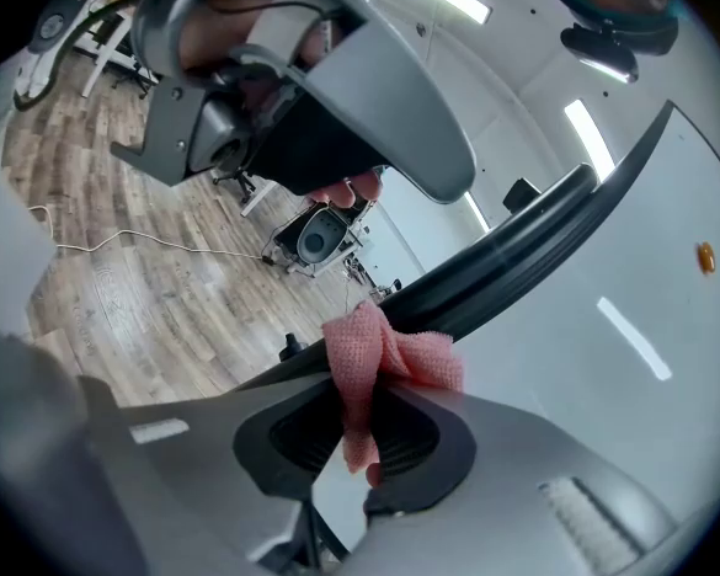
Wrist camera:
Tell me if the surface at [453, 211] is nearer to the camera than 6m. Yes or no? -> yes
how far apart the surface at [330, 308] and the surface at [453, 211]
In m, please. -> around 3.83m
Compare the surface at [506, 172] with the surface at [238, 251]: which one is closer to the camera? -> the surface at [238, 251]
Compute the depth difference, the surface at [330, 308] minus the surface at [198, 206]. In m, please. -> around 1.06m
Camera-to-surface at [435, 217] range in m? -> around 4.16m
